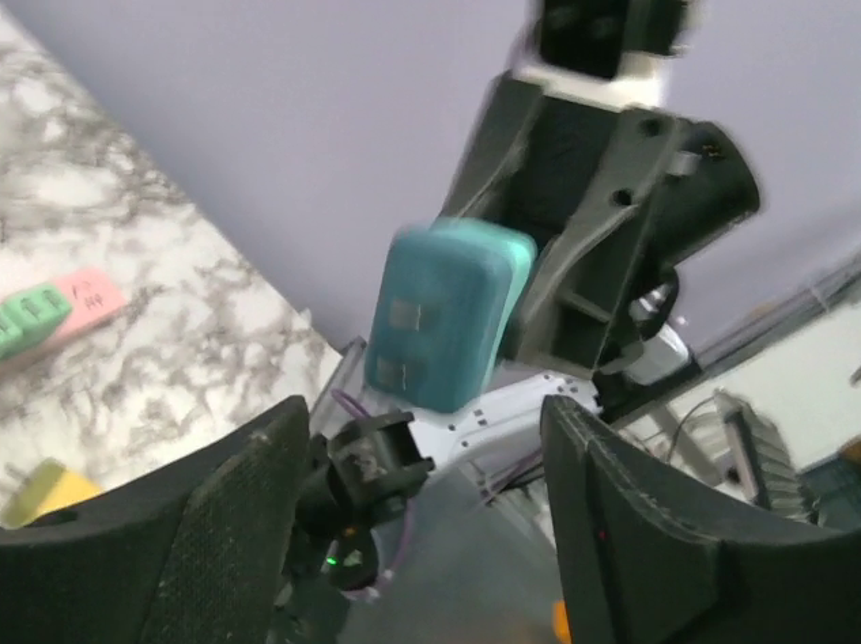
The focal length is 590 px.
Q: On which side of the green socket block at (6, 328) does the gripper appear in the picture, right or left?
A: right
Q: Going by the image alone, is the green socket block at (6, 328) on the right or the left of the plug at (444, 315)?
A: left
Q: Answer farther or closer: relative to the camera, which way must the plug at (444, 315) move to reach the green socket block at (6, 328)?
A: farther
